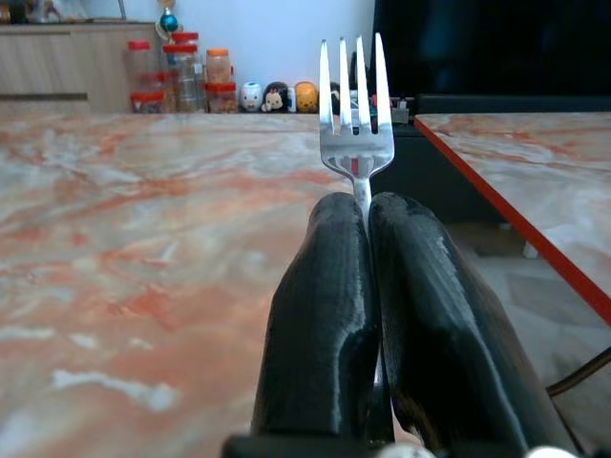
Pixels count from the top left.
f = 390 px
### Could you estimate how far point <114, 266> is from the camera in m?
0.294

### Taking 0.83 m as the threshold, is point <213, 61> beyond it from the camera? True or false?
True.

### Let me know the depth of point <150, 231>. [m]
0.343

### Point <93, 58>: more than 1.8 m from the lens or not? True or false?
False.

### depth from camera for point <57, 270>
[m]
0.293

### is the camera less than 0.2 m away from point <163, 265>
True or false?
False.

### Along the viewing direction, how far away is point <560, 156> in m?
0.512

